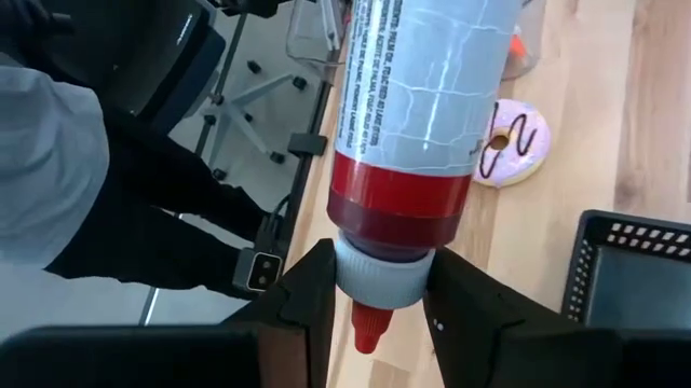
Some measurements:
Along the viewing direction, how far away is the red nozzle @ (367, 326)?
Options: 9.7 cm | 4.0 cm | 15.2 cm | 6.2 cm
9.7 cm
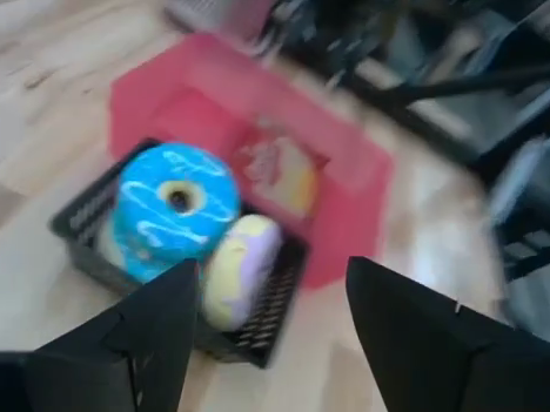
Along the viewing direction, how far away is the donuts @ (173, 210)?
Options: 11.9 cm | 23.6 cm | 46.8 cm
23.6 cm
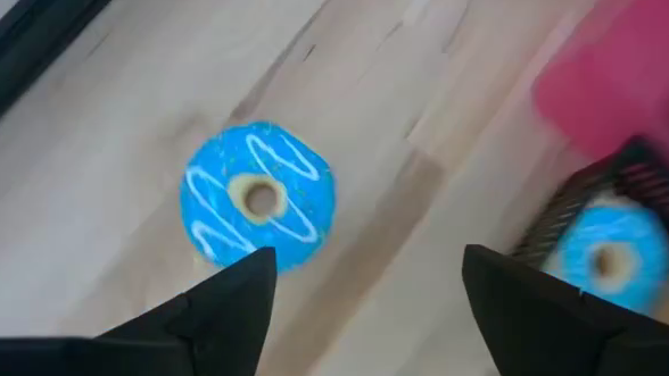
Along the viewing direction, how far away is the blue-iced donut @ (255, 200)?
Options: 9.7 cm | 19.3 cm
19.3 cm
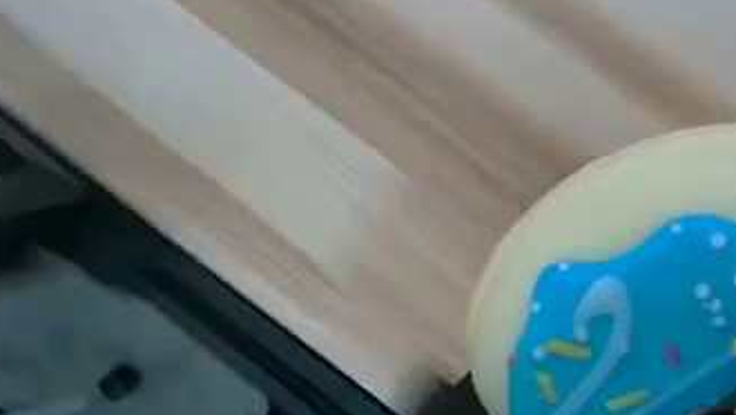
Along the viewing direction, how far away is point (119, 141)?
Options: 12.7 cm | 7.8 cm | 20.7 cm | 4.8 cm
20.7 cm
